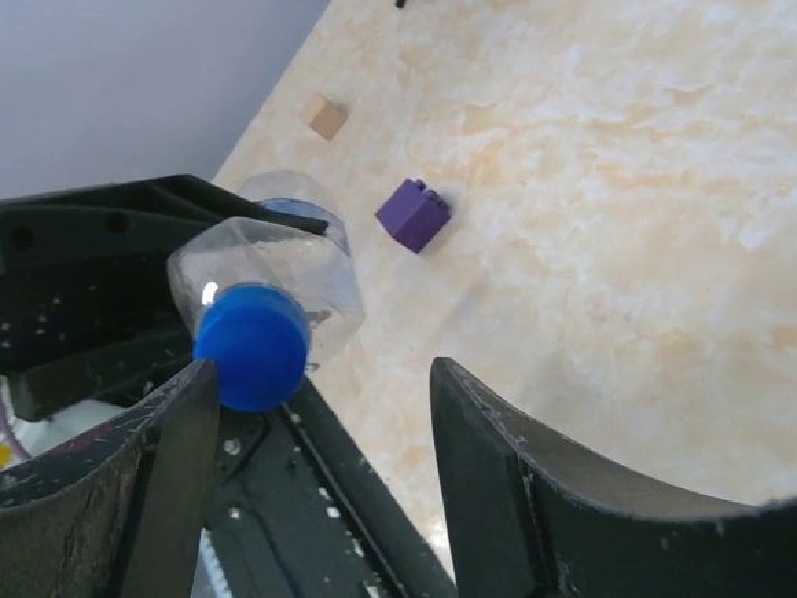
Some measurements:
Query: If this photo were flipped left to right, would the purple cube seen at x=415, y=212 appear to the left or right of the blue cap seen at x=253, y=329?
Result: left
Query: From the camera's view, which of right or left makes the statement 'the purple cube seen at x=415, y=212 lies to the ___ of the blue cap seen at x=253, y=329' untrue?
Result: left
